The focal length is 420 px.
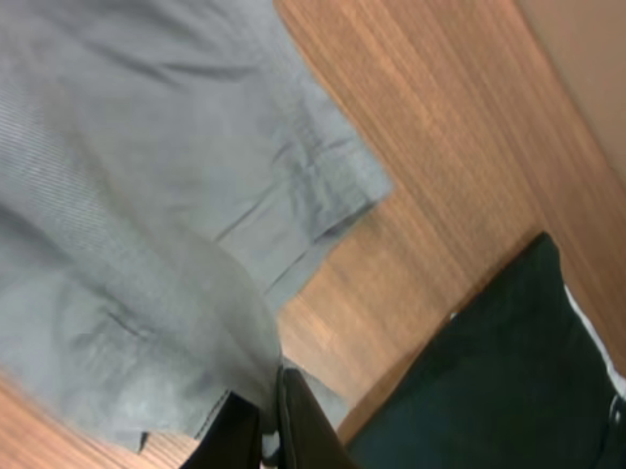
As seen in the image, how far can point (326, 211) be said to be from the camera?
33.9 cm

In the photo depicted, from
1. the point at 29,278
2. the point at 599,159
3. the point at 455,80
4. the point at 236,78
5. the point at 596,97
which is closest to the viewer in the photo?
the point at 29,278

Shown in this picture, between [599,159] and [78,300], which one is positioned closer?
[78,300]

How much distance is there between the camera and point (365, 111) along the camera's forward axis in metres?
0.362

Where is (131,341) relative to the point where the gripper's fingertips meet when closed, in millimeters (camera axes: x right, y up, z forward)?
(-109, -36, 173)

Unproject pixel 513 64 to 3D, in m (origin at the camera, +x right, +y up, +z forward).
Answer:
(0.198, 0.170, 0.443)

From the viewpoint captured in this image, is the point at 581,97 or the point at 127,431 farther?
the point at 581,97

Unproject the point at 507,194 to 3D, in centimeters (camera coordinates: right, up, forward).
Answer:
(19.2, 4.0, 44.1)

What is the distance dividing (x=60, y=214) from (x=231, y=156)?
0.121 m

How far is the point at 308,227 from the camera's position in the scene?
332mm

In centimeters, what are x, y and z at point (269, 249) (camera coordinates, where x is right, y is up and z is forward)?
(-3.4, -1.1, 31.9)

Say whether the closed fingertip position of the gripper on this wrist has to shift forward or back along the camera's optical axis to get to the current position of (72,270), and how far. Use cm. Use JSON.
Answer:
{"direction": "forward", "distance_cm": 15.7}

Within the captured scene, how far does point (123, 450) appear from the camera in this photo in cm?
27.4

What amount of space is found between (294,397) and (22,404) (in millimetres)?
257

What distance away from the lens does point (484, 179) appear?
0.426 m

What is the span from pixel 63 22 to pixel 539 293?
0.467 m

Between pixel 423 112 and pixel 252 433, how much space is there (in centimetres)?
37.1

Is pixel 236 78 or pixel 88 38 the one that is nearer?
pixel 88 38

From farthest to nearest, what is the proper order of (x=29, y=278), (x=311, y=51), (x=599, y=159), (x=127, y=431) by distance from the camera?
(x=599, y=159)
(x=311, y=51)
(x=127, y=431)
(x=29, y=278)

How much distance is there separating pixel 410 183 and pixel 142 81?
0.771 feet

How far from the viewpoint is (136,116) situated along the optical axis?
27.5cm

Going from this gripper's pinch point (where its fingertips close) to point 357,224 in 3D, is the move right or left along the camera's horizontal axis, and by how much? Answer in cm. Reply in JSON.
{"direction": "right", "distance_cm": 4.7}

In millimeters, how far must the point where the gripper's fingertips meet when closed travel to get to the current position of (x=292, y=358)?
245

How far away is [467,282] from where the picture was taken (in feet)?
1.371

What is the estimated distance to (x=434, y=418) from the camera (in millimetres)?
380

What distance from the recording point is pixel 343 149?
1.141 ft

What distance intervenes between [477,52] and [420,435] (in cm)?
35.6
